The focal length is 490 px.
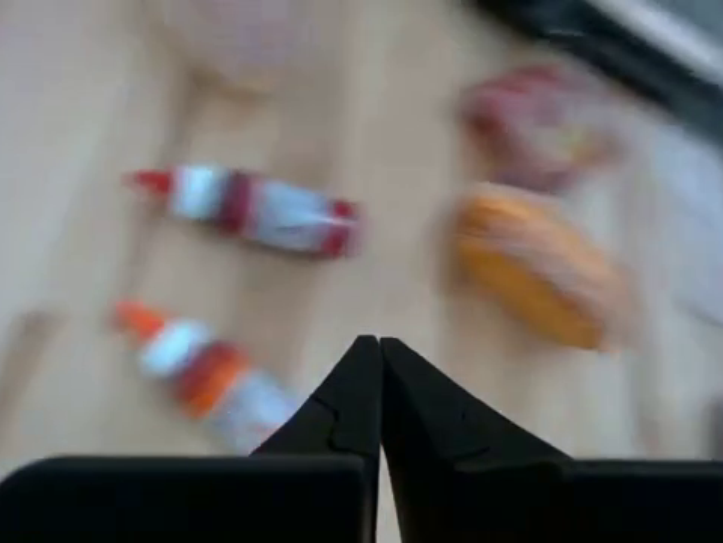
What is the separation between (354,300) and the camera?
29.6 centimetres

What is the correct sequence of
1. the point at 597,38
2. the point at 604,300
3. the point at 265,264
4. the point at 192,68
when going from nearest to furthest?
the point at 265,264, the point at 192,68, the point at 604,300, the point at 597,38

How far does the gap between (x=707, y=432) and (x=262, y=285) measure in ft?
1.25

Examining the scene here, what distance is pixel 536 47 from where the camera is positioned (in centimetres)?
48.1

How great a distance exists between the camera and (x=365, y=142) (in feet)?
1.12

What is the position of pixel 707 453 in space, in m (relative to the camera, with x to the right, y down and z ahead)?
(0.273, 0.144, 0.400)

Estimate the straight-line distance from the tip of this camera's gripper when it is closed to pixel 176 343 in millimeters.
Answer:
154

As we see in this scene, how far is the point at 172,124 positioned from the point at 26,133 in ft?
0.24

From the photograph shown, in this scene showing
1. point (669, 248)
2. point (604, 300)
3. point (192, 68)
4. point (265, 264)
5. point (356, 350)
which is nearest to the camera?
point (356, 350)

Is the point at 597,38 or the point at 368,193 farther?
the point at 597,38

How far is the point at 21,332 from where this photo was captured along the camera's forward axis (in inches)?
8.25

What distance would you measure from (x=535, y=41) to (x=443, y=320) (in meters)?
0.32

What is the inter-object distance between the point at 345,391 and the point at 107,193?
0.22 meters

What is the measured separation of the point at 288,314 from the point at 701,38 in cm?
66.8

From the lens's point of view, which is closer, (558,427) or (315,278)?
(315,278)

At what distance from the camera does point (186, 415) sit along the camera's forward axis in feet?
0.76

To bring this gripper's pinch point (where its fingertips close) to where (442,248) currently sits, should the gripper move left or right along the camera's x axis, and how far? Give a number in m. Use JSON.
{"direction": "right", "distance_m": 0.051}

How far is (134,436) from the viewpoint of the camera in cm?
21.7

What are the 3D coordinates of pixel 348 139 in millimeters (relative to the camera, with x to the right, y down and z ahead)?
(-9, -90, 337)

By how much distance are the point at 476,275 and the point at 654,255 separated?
22.2 cm

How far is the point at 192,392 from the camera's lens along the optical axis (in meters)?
0.22

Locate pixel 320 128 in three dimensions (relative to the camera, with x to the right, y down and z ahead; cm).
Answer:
(-2.8, -9.5, 32.8)

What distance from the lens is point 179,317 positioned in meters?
0.24

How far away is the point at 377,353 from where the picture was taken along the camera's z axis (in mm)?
96

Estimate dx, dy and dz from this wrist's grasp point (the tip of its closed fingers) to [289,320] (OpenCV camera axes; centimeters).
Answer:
(-4.4, 0.8, 16.3)

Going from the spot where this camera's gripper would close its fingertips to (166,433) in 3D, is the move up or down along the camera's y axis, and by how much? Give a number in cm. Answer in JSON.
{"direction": "down", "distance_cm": 5.7}

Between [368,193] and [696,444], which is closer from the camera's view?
[368,193]
